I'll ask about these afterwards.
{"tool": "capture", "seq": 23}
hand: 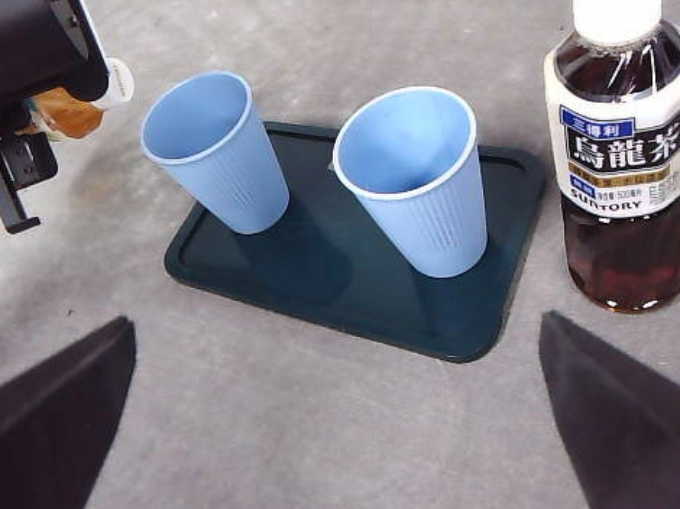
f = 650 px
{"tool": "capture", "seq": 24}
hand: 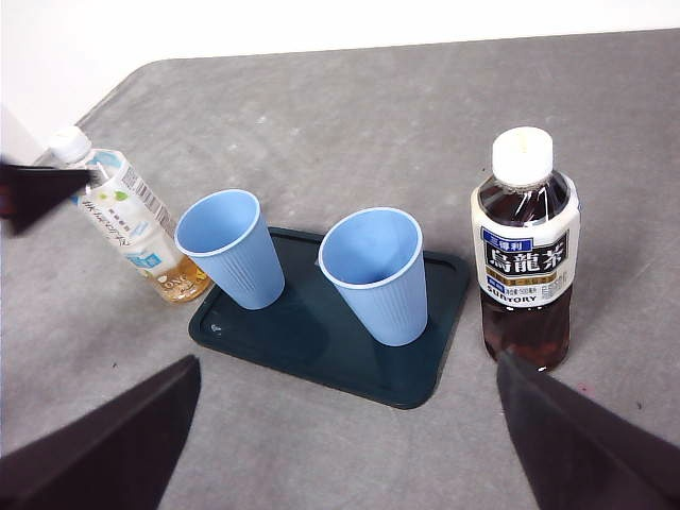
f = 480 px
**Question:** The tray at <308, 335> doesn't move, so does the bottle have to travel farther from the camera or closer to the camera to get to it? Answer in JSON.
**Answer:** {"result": "farther"}

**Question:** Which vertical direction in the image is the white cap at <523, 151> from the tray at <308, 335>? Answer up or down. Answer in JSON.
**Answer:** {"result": "up"}

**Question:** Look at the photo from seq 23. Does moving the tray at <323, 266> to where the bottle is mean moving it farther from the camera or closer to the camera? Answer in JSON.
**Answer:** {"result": "closer"}

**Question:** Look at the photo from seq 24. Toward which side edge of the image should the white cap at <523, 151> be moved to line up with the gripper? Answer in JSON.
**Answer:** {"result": "left"}

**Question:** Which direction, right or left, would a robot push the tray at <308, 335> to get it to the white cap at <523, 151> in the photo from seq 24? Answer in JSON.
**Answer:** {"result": "right"}

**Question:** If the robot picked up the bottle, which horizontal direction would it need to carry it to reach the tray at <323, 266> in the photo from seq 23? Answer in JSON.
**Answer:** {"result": "left"}

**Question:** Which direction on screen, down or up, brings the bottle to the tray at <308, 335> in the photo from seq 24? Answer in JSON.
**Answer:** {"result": "down"}

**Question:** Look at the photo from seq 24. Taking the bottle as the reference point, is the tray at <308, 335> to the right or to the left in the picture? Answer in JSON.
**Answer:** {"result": "left"}

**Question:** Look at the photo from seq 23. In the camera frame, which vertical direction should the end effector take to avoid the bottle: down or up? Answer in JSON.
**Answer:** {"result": "down"}

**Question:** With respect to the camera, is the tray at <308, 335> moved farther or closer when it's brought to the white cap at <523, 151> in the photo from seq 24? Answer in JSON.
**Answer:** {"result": "closer"}

